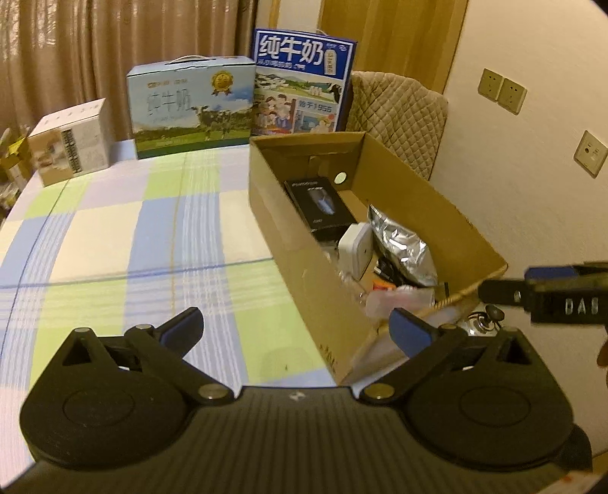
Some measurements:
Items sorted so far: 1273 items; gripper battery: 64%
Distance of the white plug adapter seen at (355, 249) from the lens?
around 36.3 centimetres
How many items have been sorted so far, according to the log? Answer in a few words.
1273 items
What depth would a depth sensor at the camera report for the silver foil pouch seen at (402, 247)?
around 38.0 centimetres
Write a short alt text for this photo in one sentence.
A gripper faces a dining table with a checked cloth, a cardboard box of assorted items and several cartons at the back.
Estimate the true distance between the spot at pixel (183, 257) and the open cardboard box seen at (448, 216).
around 37.3 centimetres
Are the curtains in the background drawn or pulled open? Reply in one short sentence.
The curtains are drawn across the back.
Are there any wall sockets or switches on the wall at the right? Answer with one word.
Yes
